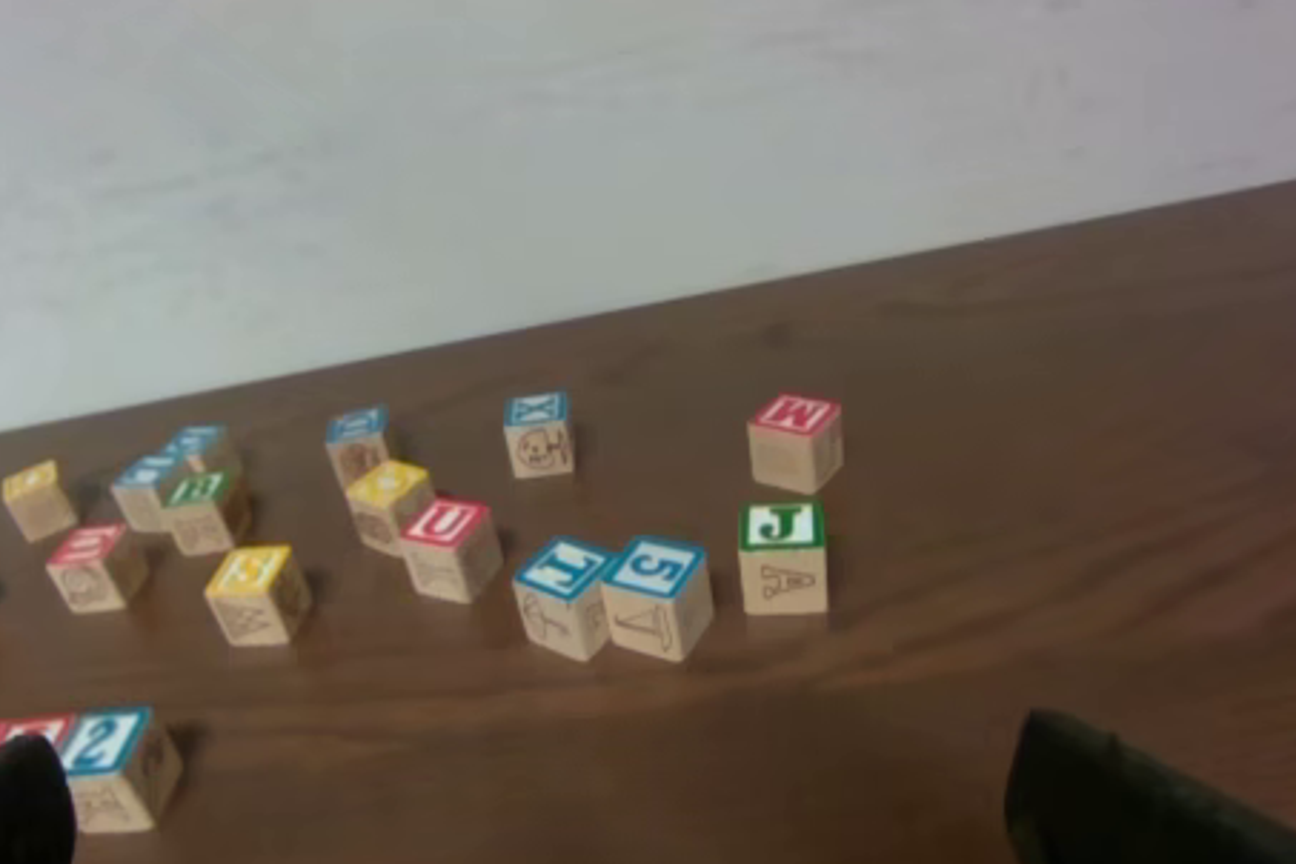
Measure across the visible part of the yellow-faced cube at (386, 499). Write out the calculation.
True size ≈ 4.2 cm
Edge pixels: (363, 542), (406, 465)
Apparent size = √((406 - 363)² + (542 - 465)²) = 88 px
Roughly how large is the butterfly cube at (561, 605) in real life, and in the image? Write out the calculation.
True size ≈ 4.2 cm
Edge pixels: (560, 650), (564, 538)
Apparent size = √((564 - 560)² + (650 - 538)²) = 112 px
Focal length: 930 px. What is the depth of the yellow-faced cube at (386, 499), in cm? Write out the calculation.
Distance = focal length · true size / apparent size = 930 · 4.2 / 88 = 44.4 cm
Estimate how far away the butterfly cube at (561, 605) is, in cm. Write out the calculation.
Distance = focal length · true size / apparent size = 930 · 4.2 / 112 = 34.9 cm
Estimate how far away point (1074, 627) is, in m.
0.309
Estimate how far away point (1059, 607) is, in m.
0.317
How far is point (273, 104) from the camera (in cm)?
55.2
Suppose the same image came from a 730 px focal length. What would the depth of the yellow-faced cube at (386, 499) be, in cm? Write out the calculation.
Distance = focal length · true size / apparent size = 730 · 4.2 / 88 = 34.8 cm
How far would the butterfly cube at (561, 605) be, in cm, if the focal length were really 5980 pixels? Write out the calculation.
Distance = focal length · true size / apparent size = 5980 · 4.2 / 112 = 224.2 cm
